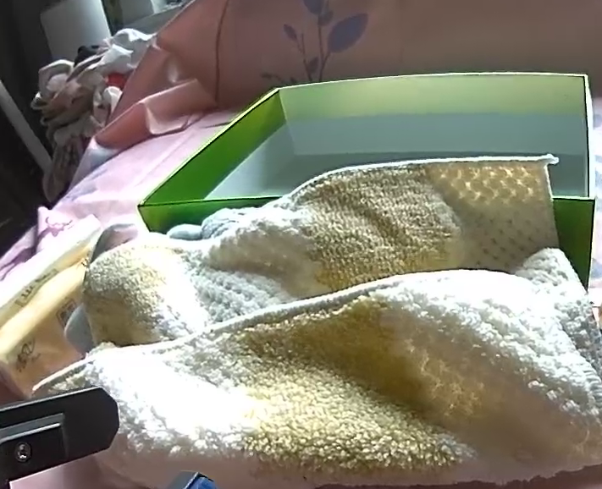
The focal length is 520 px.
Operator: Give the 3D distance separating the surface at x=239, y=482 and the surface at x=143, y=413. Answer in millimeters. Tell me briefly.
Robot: I get 39 millimetres.
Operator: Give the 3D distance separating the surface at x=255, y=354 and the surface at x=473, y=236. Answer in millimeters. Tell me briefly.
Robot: I get 106 millimetres.
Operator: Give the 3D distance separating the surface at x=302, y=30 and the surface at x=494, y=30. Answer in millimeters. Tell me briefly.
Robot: I get 247 millimetres.
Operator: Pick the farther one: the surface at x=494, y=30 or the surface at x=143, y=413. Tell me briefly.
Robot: That's the surface at x=494, y=30.
